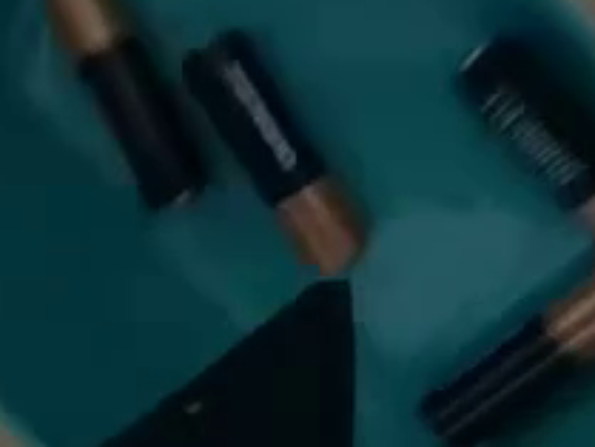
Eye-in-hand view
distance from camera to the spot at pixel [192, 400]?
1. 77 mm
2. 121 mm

1

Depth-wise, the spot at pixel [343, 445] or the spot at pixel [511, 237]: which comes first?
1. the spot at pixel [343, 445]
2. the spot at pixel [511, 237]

1

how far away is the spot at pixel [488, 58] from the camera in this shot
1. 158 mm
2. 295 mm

1

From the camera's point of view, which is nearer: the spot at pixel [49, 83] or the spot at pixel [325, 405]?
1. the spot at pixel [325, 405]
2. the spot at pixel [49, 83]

1

